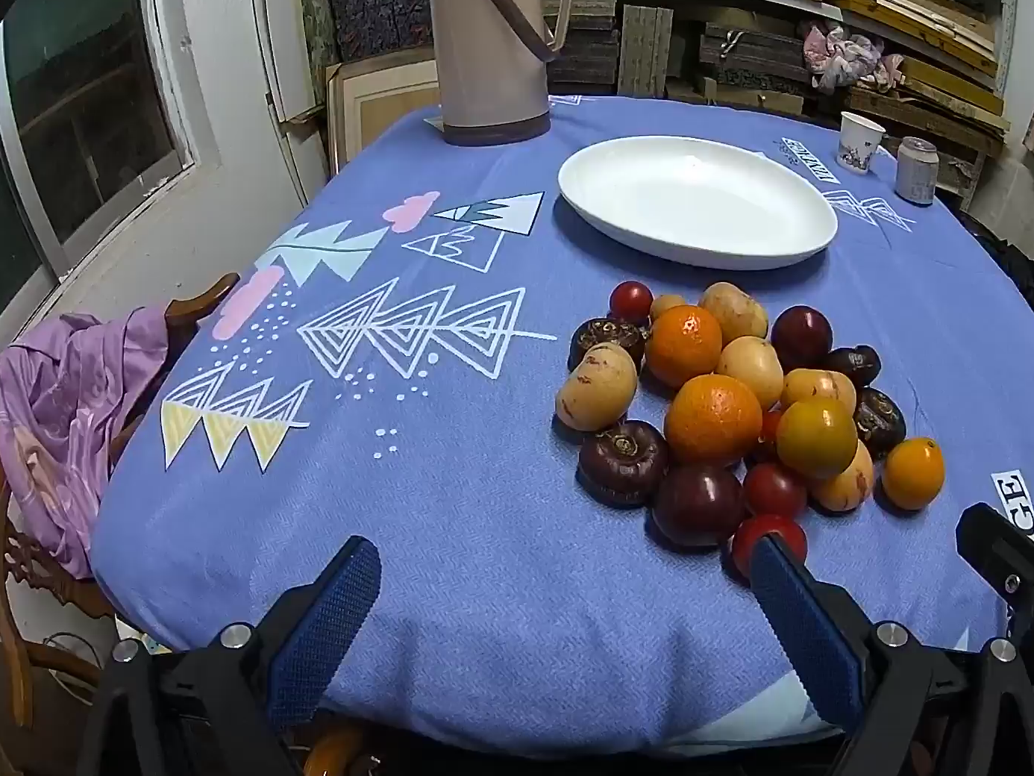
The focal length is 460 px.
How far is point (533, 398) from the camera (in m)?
0.256
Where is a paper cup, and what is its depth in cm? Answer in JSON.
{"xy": [862, 134], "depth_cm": 47.6}
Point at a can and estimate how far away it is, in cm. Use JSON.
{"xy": [915, 154], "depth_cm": 42.2}
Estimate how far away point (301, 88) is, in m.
1.135
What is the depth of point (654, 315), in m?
0.280
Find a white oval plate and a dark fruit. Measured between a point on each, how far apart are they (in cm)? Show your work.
White oval plate: at (679, 198), depth ≈ 40.5 cm
Dark fruit: at (625, 461), depth ≈ 20.7 cm
Offset in the image plane ≈ 24.3 cm
Depth offset = 40.5 − 20.7 = 19.8 cm
Straight-line distance = √(offset in the image plane² + depth offset²) = √(24.3² + 19.8²) = 31.3 cm
